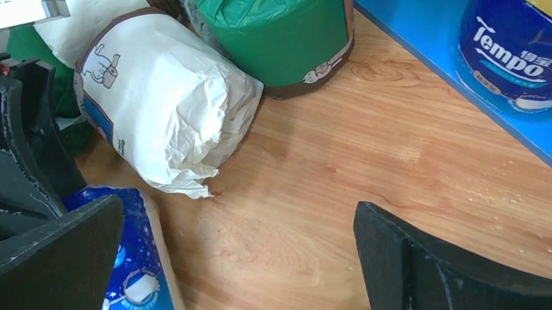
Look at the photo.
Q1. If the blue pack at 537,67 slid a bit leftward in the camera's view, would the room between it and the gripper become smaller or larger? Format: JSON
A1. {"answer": "smaller"}

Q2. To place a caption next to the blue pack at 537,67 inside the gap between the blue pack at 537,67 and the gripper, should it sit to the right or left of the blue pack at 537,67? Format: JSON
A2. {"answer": "left"}

